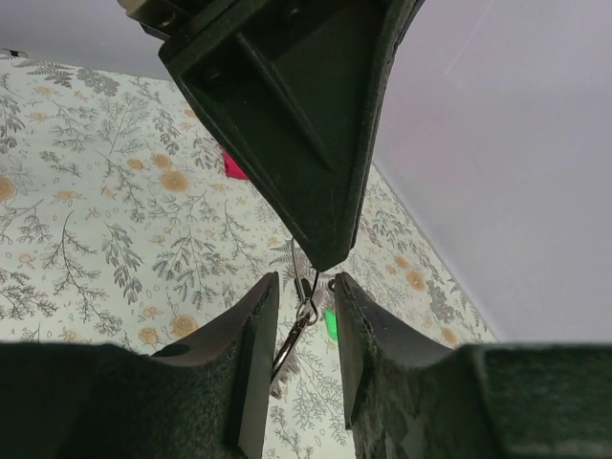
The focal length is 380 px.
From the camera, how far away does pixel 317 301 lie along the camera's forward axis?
51.6 cm

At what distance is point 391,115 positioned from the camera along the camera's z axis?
836mm

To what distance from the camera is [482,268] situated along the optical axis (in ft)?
2.34

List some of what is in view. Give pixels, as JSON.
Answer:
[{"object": "thin wire keyring", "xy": [303, 273]}]

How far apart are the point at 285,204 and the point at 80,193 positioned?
417 millimetres

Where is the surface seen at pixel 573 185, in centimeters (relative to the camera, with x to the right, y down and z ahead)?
(41.8, -7.7, 58.6)

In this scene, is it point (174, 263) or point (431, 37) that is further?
point (431, 37)

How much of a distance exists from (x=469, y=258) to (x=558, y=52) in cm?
37.5

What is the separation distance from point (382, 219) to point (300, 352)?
0.36 meters

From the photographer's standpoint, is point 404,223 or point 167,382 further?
point 404,223

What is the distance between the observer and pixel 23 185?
0.42 metres

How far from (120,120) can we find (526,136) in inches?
25.67

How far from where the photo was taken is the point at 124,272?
0.41m

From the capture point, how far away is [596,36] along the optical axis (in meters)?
0.55

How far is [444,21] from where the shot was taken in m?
0.72

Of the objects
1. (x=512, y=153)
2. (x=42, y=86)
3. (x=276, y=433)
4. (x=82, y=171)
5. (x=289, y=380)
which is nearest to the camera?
(x=276, y=433)

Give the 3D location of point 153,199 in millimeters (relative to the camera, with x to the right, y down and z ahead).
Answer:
(-206, -45, 492)

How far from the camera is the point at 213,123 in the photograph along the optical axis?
11.4 centimetres
